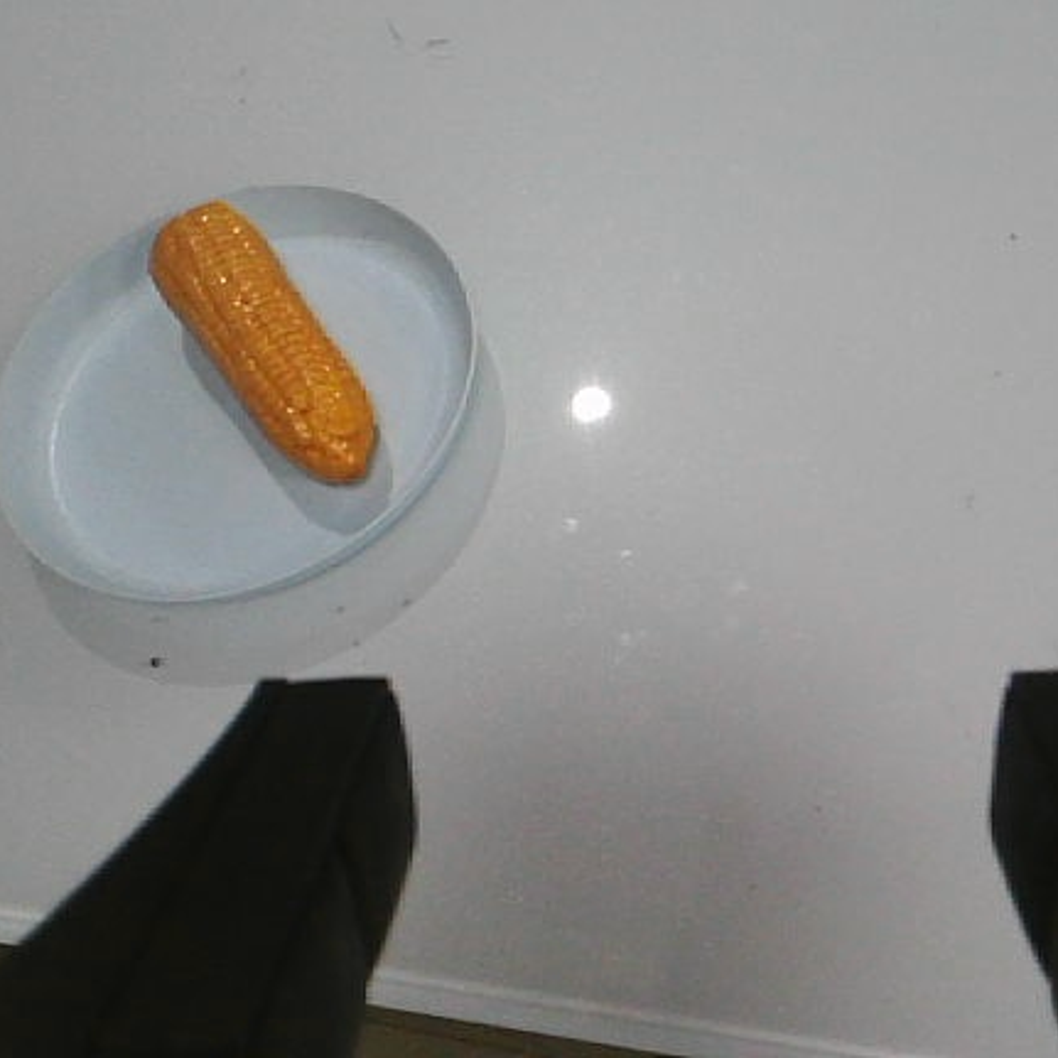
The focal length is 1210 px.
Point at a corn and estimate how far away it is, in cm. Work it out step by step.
Location: (219, 273)
Endpoints: (226, 378), (313, 313)
Size in the image = sqrt((313 - 226)**2 + (378 - 313)**2) = 109 px
True size ~ 3.9 cm
Depth = focal length * true size / size in the image = 1210 * 3.9 / 109 = 43.3 cm
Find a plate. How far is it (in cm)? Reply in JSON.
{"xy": [136, 479], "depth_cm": 45.8}
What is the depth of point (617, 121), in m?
0.53
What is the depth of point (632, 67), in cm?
54.3
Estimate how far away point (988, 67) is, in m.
0.52
